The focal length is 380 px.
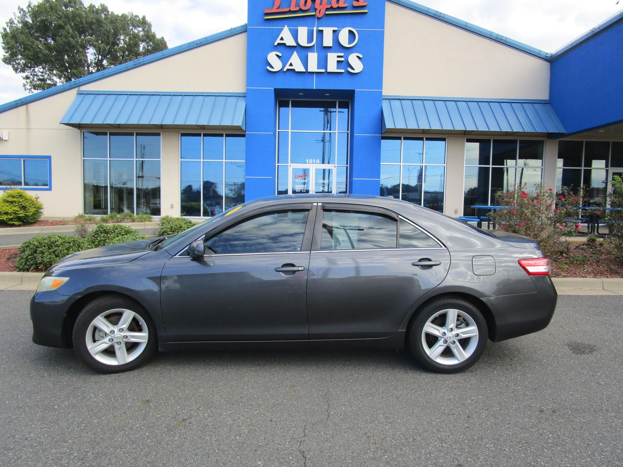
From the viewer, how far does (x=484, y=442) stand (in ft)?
8.21

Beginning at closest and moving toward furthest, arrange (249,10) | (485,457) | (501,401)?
(485,457)
(501,401)
(249,10)

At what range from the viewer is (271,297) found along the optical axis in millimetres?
3293

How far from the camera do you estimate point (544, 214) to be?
7578mm

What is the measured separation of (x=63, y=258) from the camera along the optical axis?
3764 millimetres

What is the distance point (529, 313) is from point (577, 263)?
5.43 m

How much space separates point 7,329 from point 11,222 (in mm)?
11326

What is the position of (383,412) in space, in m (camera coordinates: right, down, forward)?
(0.53, 1.33, 2.84)

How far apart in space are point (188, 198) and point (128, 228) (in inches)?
322

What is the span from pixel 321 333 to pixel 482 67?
15800 millimetres

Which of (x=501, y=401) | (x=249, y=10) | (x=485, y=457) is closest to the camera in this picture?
(x=485, y=457)

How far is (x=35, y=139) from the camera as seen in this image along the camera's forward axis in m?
15.6

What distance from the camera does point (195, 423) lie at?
2699 millimetres

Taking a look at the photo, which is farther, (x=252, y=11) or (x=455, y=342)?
(x=252, y=11)

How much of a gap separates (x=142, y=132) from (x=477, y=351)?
1587 centimetres

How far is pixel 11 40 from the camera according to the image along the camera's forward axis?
30000mm

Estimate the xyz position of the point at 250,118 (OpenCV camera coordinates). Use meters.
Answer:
(-2.43, -4.59, 15.26)

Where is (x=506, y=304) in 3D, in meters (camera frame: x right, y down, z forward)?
(1.73, 0.64, 3.41)

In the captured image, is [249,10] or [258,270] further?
[249,10]

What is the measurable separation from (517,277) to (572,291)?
3962 millimetres

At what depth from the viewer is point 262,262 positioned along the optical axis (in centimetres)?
336

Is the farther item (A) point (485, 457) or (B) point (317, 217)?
(B) point (317, 217)

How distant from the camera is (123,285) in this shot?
328 centimetres
